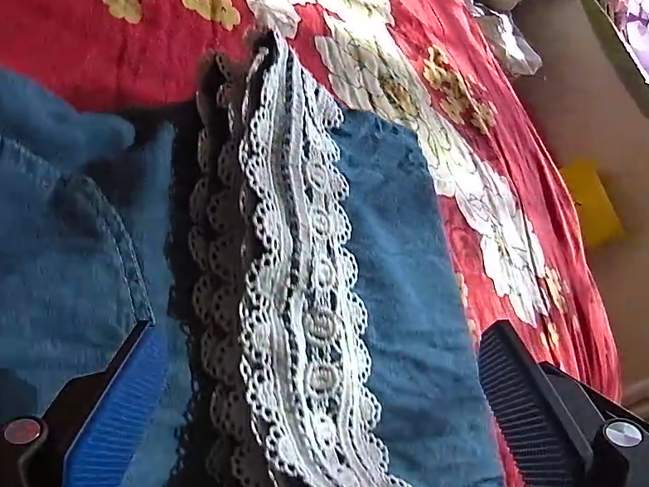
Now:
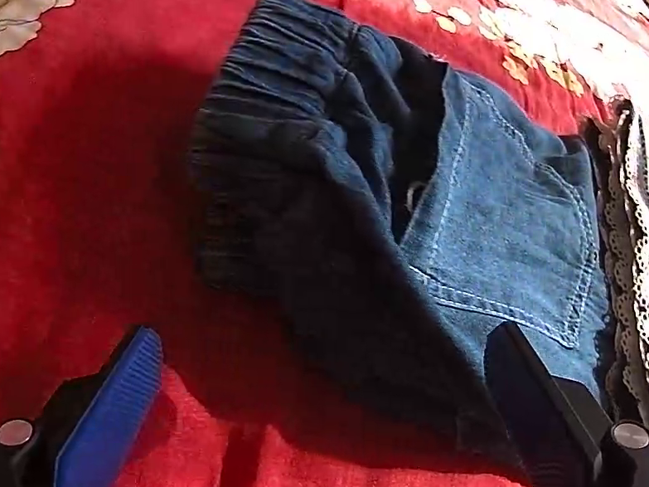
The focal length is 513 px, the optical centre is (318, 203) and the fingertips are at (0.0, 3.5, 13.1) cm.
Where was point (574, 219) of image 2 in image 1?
[106, 274]
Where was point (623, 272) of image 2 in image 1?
[227, 306]
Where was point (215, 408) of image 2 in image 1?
out of view
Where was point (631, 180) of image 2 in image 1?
[258, 156]
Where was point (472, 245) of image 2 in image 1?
out of view
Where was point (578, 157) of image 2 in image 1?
[145, 152]
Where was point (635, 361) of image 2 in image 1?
[248, 440]
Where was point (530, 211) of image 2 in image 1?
[5, 286]
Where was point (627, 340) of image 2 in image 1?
[232, 411]
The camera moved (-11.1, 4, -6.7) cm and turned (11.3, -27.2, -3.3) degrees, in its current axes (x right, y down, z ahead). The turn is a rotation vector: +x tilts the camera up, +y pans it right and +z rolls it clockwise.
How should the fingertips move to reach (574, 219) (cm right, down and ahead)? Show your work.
Same point in image 1: (106, 274)
Lens distortion: too large to triangulate
Depth ≈ 21.2 cm
Right of the camera ≈ 11.6 cm
Down from the camera ≈ 0.7 cm
Offset = (right, down, depth) - fingertips = (11.6, 0.7, 21.2) - (0.0, 3.5, 13.1) = (11.6, -2.8, 8.1) cm
Between the fingers? no
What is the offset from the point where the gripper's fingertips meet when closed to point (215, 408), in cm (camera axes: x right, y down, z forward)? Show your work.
Same point in image 1: out of view, so can't triangulate
Depth ≈ 14.2 cm
Right of the camera ≈ -3.1 cm
Down from the camera ≈ 6.1 cm
Offset = (right, down, depth) - fingertips = (-3.1, 6.1, 14.2) - (0.0, 3.5, 13.1) = (-3.1, 2.6, 1.1) cm
Between the fingers? no
